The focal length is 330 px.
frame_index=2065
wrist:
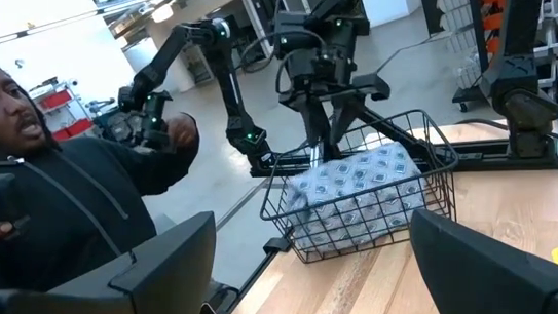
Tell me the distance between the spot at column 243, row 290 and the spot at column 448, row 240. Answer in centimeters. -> Around 53.2 centimetres
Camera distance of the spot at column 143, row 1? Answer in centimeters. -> Around 484.2 centimetres
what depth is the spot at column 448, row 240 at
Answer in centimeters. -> Around 8.4 centimetres
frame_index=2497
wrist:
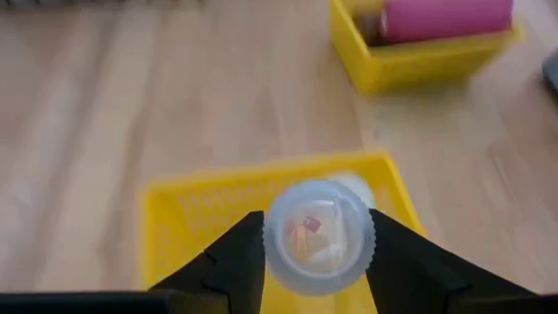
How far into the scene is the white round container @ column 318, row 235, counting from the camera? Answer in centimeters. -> Around 9.3 centimetres
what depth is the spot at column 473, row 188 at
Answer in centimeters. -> Around 27.0 centimetres
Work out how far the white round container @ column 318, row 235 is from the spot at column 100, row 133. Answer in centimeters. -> Around 25.4 centimetres
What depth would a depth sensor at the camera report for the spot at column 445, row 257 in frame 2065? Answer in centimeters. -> Around 8.5 centimetres
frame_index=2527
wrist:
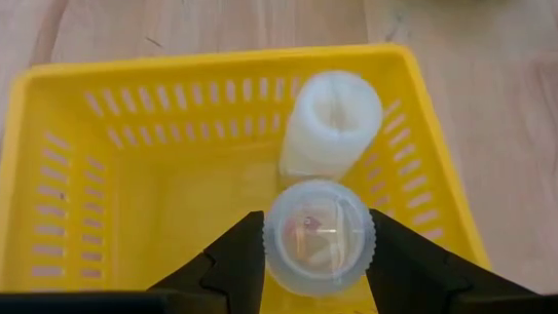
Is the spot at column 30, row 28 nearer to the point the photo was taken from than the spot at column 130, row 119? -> No
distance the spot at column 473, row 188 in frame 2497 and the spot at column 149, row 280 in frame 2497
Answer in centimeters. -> Around 25.1 centimetres
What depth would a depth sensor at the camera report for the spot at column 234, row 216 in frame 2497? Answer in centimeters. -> Around 21.9 centimetres
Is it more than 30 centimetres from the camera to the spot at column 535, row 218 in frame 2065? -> Yes
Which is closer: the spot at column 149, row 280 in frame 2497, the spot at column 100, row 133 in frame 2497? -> The spot at column 149, row 280 in frame 2497
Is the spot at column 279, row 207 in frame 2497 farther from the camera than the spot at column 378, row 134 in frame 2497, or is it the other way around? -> The spot at column 378, row 134 in frame 2497
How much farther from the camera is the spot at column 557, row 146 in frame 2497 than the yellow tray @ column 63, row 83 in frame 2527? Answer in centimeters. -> 17.6 centimetres
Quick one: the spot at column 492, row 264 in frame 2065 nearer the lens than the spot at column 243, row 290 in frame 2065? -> Yes
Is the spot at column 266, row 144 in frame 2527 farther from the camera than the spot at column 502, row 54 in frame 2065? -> No
